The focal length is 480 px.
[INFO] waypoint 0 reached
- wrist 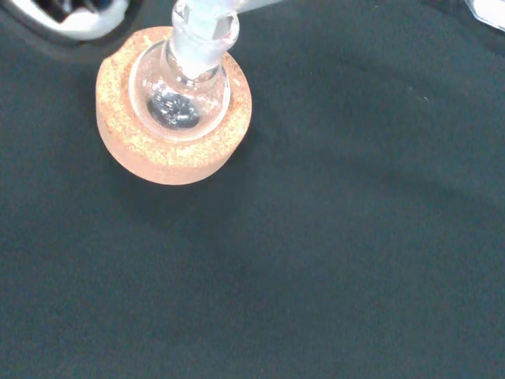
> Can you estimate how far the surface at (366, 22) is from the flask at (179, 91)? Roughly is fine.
0.17 m
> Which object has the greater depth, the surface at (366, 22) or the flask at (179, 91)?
The surface at (366, 22)
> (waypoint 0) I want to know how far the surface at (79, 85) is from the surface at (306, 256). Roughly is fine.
0.16 m
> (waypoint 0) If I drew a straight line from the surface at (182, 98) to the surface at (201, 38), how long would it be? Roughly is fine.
0.04 m
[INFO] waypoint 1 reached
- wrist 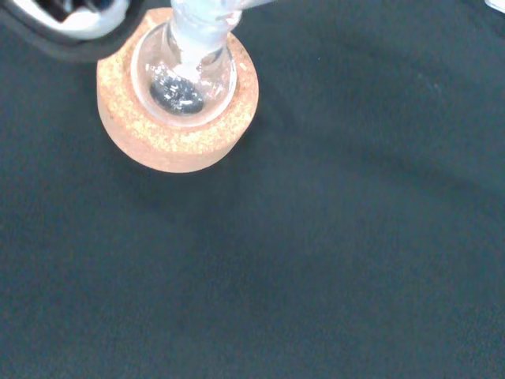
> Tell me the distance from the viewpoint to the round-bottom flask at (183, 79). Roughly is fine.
0.22 m
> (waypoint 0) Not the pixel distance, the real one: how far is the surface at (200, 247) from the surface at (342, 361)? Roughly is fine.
0.10 m
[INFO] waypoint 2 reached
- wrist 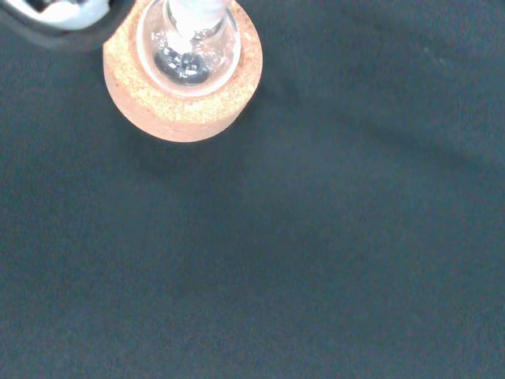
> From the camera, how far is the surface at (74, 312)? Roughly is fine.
0.23 m
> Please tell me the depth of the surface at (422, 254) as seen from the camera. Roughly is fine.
0.29 m
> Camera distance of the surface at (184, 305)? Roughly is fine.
0.24 m
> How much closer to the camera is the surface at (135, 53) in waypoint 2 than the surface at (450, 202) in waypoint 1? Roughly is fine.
0.07 m
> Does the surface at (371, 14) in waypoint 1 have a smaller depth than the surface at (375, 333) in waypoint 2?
No
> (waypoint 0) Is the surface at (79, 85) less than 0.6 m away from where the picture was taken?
Yes
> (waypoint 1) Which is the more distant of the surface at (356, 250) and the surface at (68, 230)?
The surface at (356, 250)
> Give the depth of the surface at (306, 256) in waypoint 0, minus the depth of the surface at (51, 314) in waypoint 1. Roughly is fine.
0.06 m
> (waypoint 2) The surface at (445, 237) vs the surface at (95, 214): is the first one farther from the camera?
Yes
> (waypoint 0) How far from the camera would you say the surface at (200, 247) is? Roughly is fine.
0.26 m
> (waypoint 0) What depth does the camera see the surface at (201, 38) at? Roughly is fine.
0.20 m
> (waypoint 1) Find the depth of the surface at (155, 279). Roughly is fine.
0.24 m
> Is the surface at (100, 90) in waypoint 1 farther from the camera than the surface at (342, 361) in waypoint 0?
No
